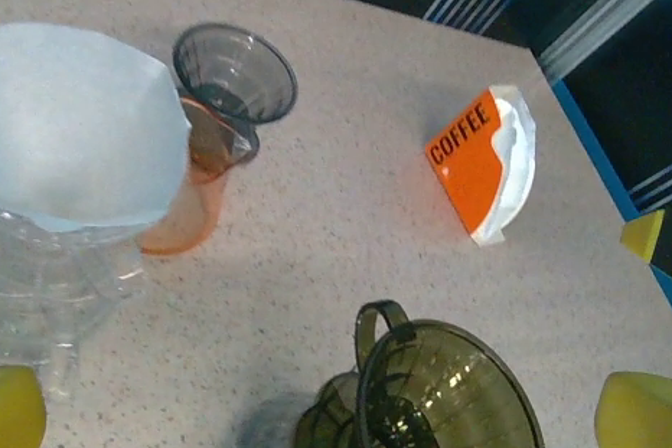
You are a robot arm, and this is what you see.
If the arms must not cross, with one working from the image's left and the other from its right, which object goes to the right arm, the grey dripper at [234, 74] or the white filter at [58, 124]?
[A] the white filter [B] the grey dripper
[B] the grey dripper
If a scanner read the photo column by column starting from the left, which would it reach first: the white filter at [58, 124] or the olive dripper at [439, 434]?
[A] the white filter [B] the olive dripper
[A] the white filter
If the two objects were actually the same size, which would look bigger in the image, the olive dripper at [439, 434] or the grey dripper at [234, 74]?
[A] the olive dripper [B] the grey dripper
[A] the olive dripper
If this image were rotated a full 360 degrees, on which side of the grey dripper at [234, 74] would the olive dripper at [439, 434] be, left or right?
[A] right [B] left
[A] right
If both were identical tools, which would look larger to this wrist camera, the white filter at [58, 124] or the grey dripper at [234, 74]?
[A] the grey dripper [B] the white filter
[B] the white filter
